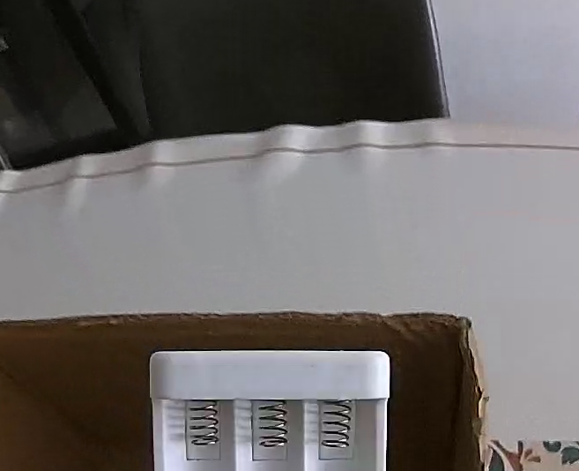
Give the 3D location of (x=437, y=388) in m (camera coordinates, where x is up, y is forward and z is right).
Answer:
(-0.055, 0.191, 0.056)

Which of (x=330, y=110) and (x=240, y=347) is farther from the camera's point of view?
(x=330, y=110)

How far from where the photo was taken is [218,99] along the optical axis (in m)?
0.678

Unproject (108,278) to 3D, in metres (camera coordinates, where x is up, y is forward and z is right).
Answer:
(-0.032, 0.443, -0.152)

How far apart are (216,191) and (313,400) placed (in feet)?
1.286

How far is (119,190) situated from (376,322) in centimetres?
40.2

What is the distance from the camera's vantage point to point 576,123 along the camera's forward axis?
1.485 feet

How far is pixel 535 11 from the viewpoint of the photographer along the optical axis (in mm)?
1154

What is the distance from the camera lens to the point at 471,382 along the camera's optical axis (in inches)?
6.37

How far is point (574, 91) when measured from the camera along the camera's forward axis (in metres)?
1.294

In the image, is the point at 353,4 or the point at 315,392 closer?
the point at 315,392

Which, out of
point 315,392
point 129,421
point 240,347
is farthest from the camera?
point 129,421

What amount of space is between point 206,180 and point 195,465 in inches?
16.21

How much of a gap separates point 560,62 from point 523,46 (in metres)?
0.107

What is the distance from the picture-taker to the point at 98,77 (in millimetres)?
1610

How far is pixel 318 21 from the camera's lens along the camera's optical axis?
606 millimetres

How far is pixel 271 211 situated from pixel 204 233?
2.29 inches

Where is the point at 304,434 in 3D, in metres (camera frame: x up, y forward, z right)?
(-0.038, 0.100, 0.003)

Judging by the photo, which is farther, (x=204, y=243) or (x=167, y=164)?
(x=167, y=164)

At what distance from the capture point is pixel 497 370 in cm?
31.6

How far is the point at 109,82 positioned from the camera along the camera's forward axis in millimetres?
1625

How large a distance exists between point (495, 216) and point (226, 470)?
349 millimetres

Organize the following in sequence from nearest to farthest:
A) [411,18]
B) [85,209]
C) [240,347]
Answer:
[240,347], [85,209], [411,18]
